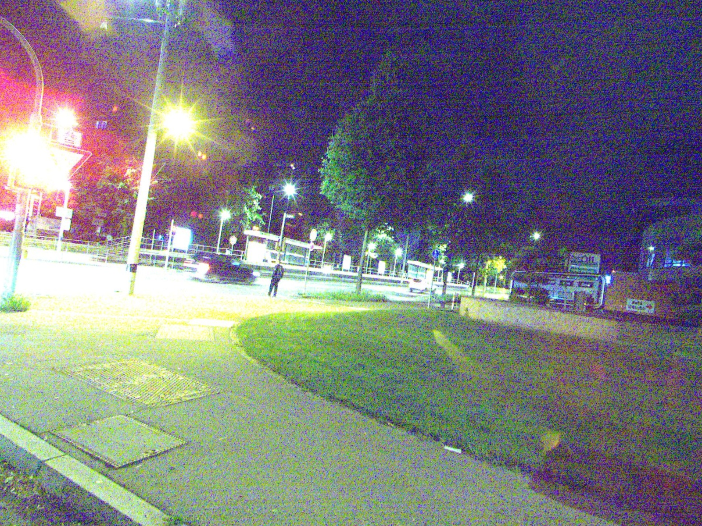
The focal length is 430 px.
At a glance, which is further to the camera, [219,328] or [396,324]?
[219,328]

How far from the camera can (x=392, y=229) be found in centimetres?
2793

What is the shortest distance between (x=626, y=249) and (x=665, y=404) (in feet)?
202

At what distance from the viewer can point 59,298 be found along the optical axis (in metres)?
11.1

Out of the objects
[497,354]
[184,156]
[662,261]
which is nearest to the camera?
[497,354]

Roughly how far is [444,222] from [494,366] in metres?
33.5

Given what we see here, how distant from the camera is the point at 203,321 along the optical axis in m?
9.44

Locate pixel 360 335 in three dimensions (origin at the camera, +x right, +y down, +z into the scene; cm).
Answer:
(16, 118, 721)

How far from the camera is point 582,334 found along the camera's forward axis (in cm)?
753

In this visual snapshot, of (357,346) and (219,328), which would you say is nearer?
(357,346)

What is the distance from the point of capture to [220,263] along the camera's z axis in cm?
2423

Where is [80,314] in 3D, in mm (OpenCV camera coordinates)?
(-5583, 1014, 8908)

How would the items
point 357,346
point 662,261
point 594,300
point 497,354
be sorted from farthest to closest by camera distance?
point 662,261 → point 594,300 → point 357,346 → point 497,354

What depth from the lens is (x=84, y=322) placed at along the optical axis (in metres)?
7.75

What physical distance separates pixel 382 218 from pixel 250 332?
53.9ft

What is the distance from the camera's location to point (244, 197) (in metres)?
56.2

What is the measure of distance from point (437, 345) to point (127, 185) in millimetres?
47785

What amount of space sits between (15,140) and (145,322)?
1832 inches

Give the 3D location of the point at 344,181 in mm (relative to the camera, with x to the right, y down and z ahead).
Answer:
(-393, -4353, 24195)

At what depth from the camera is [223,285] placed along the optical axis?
23743 mm

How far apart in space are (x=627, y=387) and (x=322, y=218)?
68472mm

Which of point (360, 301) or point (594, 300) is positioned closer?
point (360, 301)

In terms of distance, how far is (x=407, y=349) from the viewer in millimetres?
6302
